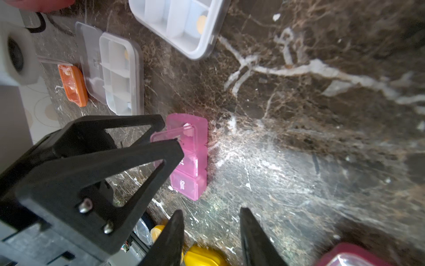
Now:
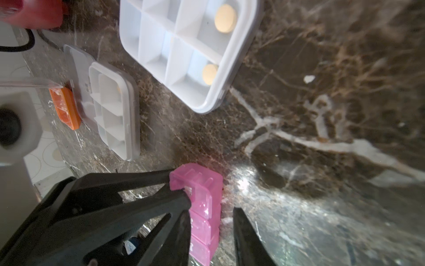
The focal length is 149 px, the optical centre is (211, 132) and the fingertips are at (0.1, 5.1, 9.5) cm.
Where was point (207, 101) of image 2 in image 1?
[200, 46]
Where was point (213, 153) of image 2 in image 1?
[207, 101]
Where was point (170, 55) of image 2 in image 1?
[170, 11]
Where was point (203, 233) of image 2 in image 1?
[191, 166]
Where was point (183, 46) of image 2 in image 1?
[180, 2]
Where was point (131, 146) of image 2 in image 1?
[136, 107]
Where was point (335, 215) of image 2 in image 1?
[302, 131]
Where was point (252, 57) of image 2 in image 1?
[235, 6]
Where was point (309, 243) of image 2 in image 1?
[285, 164]
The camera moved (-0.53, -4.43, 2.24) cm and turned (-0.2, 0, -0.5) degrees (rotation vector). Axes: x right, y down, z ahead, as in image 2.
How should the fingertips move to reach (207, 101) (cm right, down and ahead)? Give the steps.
In image 1: (200, 46)
Lens distortion: small, but non-square pixels can throw off triangulation
Depth by eye: about 8.9 cm
Right of the camera: about -0.3 cm
Down from the camera: about -1.7 cm
Offset = (right, down, depth) - fingertips = (-0.3, -1.7, 8.9) - (0.1, 5.1, 9.5) = (-0.4, -6.8, -0.6) cm
If I closed now, would that point be between the fingertips? no
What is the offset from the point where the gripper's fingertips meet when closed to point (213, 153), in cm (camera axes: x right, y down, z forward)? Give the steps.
In image 1: (207, 101)
Lens distortion: small
Corrected for the turn = (207, 101) rotated by (0.2, 0, 0.5) degrees = (207, 100)
Parallax in y = 100 - 153 = -53 px
Pixels from centre = 100 - 132 = -32 px
Depth = (focal length * move down - pixels from centre * move ahead) / parallax = (149 * (-4.43) - (-32) * 2.24) / (-53) = (-660.07 - (-71.68)) / (-53) = -588.39 / (-53) = 11.1 cm
Right of the camera = (x - centre x) * depth / focal length = (213 - 211) * 11.1 / 149 = 0.1 cm
Down from the camera = (y - centre y) * depth / focal length = (153 - 132) * 11.1 / 149 = 1.6 cm
Offset = (right, down, depth) - fingertips = (0.1, 1.6, 11.1) - (0.1, 5.1, 9.5) = (0.0, -3.5, 1.6) cm
If I closed now, would that point be between the fingertips? no
